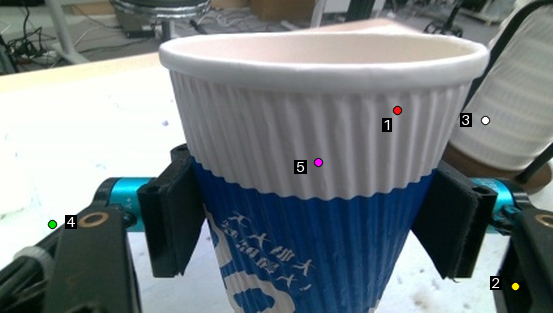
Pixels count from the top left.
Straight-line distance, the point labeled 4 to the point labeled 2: 19.2cm.
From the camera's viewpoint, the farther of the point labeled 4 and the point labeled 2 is the point labeled 4.
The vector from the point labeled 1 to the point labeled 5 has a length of 1.7cm.
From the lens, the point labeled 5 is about 5.4cm away.
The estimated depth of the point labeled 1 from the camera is 4.9cm.
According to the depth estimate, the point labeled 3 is 21.5cm from the camera.
